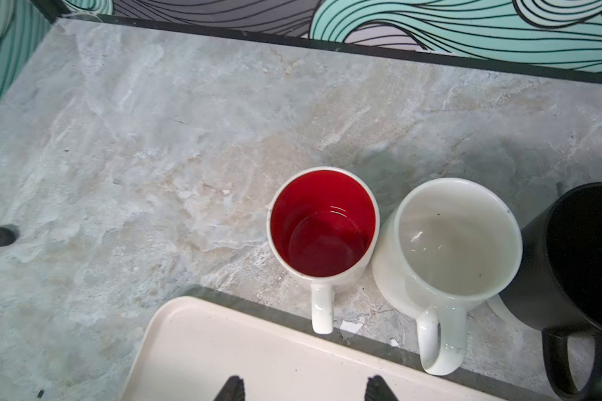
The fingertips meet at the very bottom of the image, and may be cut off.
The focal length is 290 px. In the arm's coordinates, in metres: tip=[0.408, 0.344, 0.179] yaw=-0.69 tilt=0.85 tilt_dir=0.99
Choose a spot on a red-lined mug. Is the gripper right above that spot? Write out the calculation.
Red-lined mug: pixel (324, 224)
Going straight down, the gripper lands at: (322, 364)
Gap right in the image: about 0.007 m
Gap up in the image: about 0.120 m
Image right, in the arm's axes = (cos(yaw), sin(yaw)) = (cos(-0.69), sin(-0.69)) = (0.771, -0.637)
Image up, in the arm's axes = (-sin(yaw), cos(yaw)) = (0.637, 0.771)
Move = gap right * image right + gap up * image up = 0.007 * (0.771, -0.637) + 0.120 * (0.637, 0.771) = (0.082, 0.088) m
Target = tip + move = (0.408, 0.344) + (0.082, 0.088) = (0.490, 0.432) m
Distance to move = sqrt(0.082^2 + 0.088^2) = 0.120 m
Lined up (within 0.02 m)? 0.120 >= 0.02, so no
